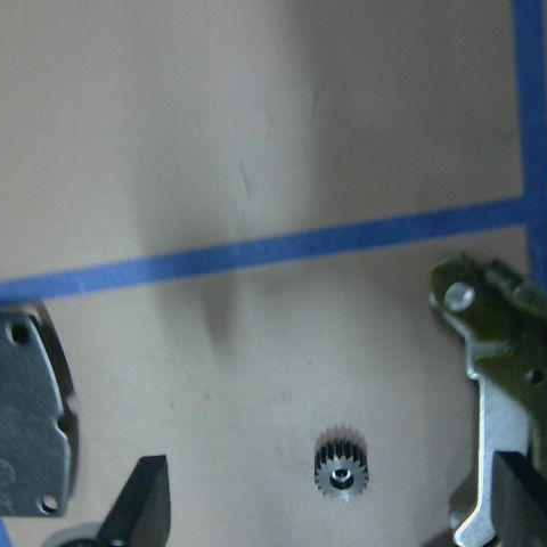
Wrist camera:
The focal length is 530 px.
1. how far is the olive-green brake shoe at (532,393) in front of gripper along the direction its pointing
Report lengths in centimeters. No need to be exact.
3
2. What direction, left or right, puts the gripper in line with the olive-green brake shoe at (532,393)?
right
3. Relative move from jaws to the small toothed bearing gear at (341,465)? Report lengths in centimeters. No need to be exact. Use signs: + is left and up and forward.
-1, -2, +5
